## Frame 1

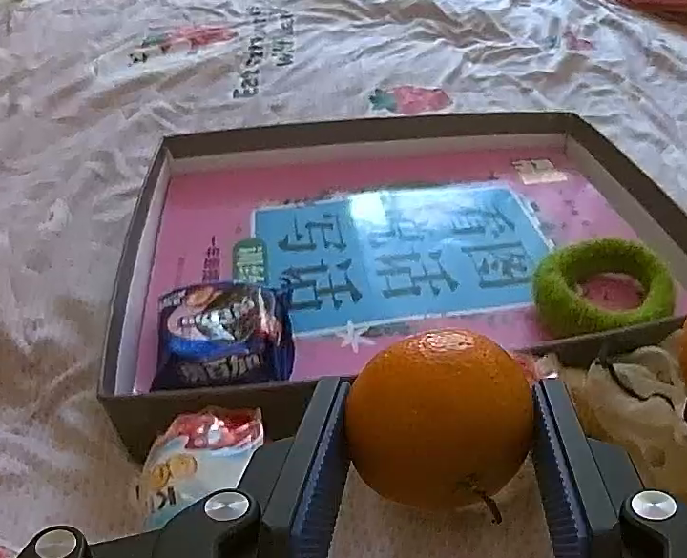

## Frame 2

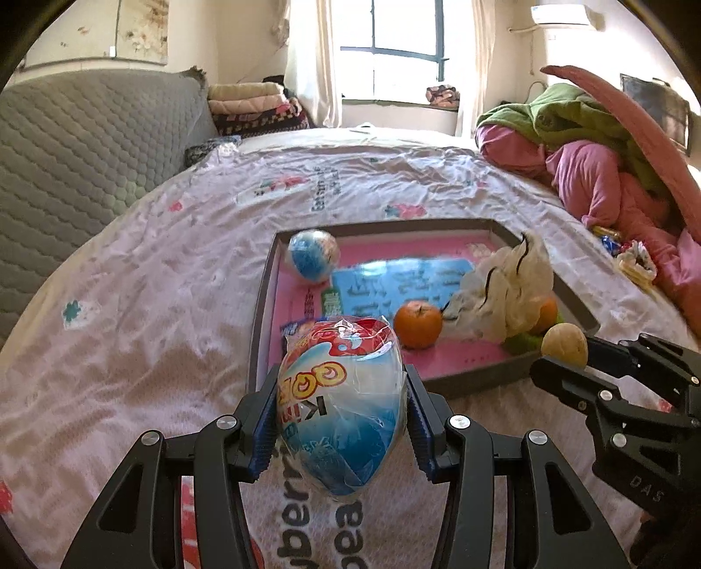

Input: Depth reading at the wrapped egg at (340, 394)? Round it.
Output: 3 inches
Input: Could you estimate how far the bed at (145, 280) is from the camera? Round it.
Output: 11 inches
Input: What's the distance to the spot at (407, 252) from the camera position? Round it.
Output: 13 inches
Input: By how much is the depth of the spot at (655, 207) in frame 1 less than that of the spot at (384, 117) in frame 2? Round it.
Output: 79 inches
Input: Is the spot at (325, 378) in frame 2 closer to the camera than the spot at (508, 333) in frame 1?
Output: Yes
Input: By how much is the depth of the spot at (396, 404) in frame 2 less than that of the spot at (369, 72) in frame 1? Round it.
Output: 18 inches
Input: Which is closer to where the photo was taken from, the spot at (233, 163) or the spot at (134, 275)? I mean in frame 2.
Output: The spot at (134, 275)
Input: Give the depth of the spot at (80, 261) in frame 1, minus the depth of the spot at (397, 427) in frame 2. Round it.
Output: 9 inches
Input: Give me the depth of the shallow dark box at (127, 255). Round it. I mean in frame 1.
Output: 11 inches
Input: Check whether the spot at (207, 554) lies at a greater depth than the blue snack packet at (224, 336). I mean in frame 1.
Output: No
